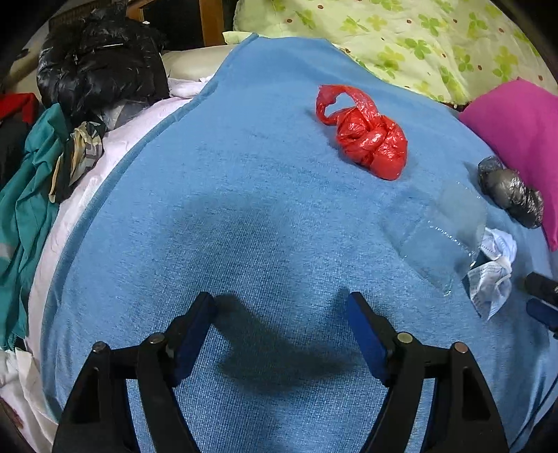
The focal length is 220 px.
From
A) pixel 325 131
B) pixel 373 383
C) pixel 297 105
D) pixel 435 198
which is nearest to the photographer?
pixel 373 383

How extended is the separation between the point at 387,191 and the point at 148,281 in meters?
0.207

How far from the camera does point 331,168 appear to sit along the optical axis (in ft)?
0.604

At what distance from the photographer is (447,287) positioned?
0.392 ft

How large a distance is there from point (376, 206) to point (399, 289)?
7.2 cm

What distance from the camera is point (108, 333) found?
105 millimetres

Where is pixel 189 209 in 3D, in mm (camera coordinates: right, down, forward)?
(-71, -23, 159)

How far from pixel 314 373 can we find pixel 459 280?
131 mm

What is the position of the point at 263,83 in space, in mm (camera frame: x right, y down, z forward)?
(-28, -287, 317)

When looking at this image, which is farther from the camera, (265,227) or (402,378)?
(265,227)

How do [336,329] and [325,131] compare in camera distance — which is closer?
[336,329]

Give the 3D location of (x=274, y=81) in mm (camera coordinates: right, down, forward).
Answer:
(-7, -292, 319)

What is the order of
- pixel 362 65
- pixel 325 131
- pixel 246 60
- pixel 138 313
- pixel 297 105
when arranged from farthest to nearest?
pixel 362 65 → pixel 246 60 → pixel 297 105 → pixel 325 131 → pixel 138 313

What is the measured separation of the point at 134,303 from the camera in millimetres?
118

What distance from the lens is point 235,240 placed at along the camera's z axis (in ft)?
0.471

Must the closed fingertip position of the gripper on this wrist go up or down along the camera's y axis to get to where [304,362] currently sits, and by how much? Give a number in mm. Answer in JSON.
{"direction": "down", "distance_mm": 32}

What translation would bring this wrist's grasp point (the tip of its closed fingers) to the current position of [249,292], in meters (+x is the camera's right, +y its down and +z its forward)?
(-0.017, -0.003, -0.006)

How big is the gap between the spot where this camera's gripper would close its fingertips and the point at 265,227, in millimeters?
48

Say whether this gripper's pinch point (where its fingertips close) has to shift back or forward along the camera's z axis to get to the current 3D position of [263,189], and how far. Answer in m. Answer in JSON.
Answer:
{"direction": "forward", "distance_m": 0.038}

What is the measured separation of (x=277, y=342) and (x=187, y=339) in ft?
0.172

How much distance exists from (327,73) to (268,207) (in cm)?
35.5

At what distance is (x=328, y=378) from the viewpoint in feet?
0.316

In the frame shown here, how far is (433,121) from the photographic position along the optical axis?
10.27 inches

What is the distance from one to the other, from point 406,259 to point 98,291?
9.36 inches

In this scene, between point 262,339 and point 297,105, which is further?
point 297,105

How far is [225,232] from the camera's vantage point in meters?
0.147

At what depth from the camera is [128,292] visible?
0.401ft
